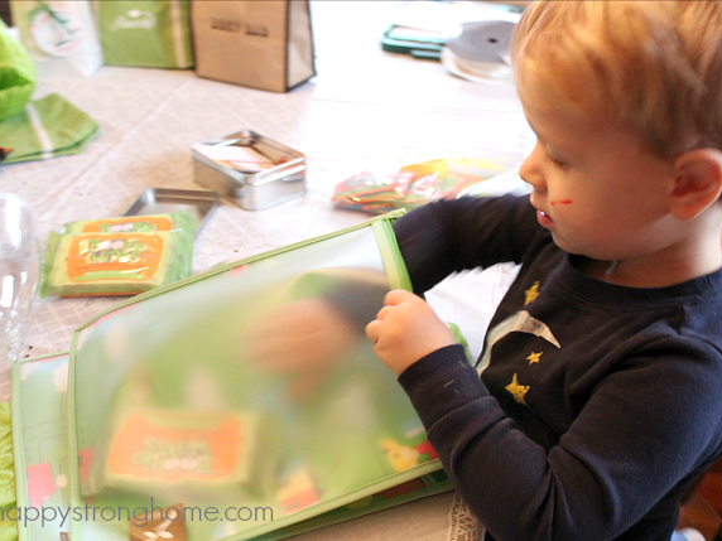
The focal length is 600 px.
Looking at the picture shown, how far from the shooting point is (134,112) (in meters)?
1.10

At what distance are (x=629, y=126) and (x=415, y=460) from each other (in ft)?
0.91

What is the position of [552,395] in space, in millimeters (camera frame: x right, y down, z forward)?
(138, 90, 436)

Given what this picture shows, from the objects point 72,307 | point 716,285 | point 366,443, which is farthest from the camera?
point 72,307

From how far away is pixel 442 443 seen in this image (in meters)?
0.40

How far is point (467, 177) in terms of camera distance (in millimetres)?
890

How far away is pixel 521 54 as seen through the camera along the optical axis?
0.37 m

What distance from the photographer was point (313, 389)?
467 millimetres

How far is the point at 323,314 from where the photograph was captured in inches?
18.8

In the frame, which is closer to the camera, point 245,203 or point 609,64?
point 609,64

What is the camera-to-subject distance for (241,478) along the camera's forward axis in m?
0.45

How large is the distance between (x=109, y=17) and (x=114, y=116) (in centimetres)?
26

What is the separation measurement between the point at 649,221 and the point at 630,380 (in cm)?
10

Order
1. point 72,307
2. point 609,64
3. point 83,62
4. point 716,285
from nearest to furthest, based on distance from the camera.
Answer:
1. point 609,64
2. point 716,285
3. point 72,307
4. point 83,62

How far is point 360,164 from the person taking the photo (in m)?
0.98

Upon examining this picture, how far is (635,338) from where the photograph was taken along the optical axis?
0.38 metres

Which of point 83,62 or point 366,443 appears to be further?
point 83,62

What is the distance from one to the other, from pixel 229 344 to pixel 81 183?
565mm

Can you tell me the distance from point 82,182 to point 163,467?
0.60 m

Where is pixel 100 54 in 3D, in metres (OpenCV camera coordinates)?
(-0.54, -0.45, 1.24)

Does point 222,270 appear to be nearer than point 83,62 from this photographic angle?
Yes

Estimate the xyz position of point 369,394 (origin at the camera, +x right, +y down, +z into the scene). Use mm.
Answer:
(6, 97, 473)

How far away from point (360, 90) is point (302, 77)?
12 cm
